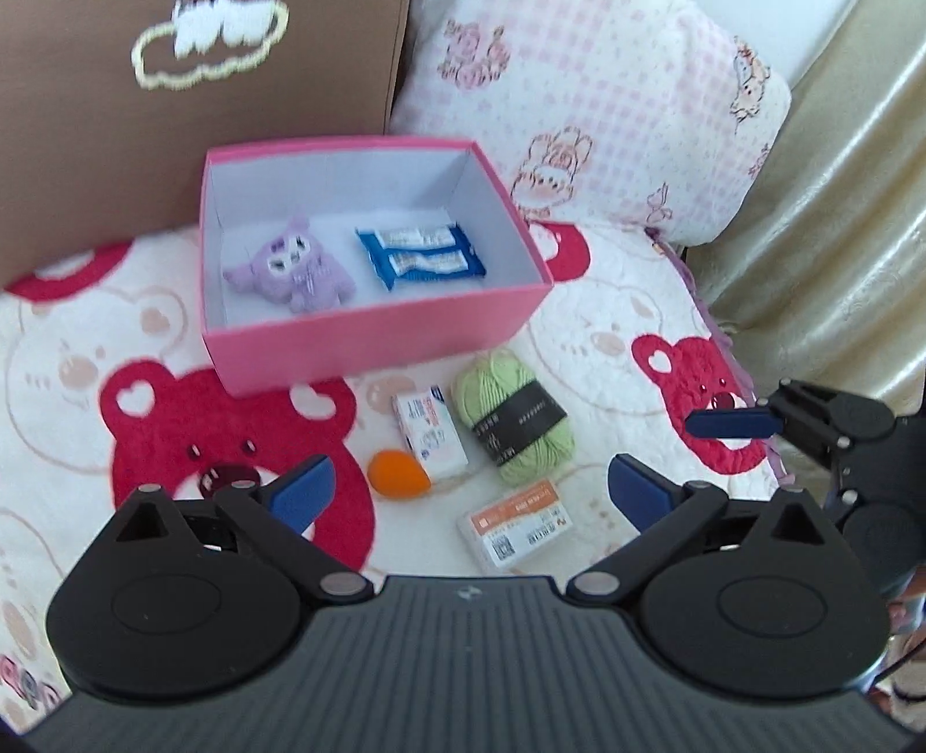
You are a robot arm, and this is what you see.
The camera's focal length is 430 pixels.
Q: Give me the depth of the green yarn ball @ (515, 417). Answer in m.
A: About 0.346 meters
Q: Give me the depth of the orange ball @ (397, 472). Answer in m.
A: About 0.332 meters
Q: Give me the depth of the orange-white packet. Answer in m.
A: About 0.335 meters
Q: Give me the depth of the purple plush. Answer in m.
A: About 0.374 meters
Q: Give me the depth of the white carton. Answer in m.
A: About 0.368 meters
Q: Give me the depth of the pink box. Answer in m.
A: About 0.342 meters
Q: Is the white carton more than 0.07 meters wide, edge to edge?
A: No
